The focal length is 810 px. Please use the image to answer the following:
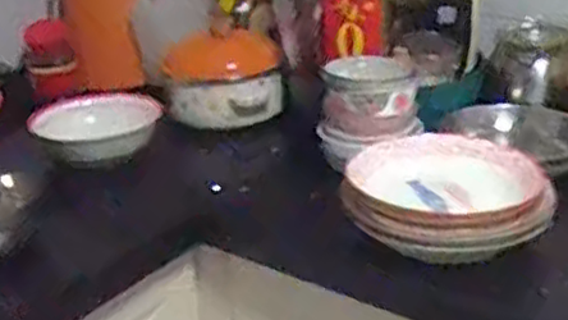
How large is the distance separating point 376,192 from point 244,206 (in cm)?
33.5

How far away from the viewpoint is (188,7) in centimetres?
129.0

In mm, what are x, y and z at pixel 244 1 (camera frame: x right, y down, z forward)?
(-60, -243, 1251)

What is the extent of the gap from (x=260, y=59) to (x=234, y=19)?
116mm

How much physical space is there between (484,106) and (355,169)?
28.0 cm

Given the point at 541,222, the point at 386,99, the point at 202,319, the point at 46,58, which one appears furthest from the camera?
the point at 46,58

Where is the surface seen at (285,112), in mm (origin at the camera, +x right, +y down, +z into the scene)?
(3, -70, 1177)

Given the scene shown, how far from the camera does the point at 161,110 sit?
3.723 feet

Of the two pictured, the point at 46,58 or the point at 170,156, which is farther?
the point at 46,58

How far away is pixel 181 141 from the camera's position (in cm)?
115.6

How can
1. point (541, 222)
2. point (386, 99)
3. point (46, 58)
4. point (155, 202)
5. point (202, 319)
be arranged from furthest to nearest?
1. point (46, 58)
2. point (155, 202)
3. point (202, 319)
4. point (386, 99)
5. point (541, 222)

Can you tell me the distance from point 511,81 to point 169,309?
0.536 m

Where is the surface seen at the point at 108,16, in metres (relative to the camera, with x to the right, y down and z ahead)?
(-0.286, -0.234, 1.317)

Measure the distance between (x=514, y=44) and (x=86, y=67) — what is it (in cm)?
66.9

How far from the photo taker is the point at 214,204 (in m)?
1.164

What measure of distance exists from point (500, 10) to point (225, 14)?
1.347 feet

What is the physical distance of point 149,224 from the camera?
1147 millimetres

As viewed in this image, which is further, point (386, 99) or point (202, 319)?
point (202, 319)

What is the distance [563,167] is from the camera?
0.989 m

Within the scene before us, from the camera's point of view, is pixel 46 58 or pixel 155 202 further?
pixel 46 58

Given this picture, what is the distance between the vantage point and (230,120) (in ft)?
3.794

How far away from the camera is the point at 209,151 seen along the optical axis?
1.166 m

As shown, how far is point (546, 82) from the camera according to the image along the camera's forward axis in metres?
1.076
